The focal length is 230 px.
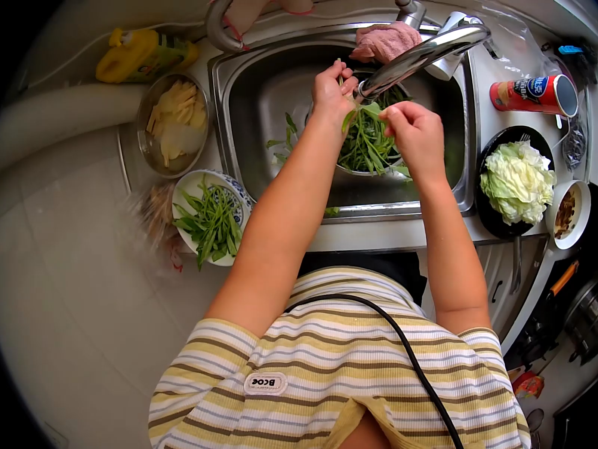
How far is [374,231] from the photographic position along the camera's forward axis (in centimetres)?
48.3

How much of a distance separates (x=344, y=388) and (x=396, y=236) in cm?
38.3

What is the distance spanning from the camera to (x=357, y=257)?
1.752 feet

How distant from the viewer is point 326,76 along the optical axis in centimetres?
29.2

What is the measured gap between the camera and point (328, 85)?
0.966ft

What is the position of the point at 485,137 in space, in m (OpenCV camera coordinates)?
(0.385, -0.191, 0.338)

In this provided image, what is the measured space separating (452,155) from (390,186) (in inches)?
7.44

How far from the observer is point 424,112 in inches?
8.84

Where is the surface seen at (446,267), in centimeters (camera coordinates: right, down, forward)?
(19.5, 5.8, 25.7)

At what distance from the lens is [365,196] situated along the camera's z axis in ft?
1.76

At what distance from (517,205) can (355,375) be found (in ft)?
1.42

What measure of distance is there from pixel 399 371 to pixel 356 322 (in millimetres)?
79

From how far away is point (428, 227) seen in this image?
277mm

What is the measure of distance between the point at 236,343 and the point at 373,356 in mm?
129

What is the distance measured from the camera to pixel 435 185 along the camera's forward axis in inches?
9.12

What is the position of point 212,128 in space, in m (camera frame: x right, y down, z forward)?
(-0.200, -0.216, 0.462)

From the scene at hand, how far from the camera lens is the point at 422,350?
18.2 cm

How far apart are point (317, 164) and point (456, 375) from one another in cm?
29.9
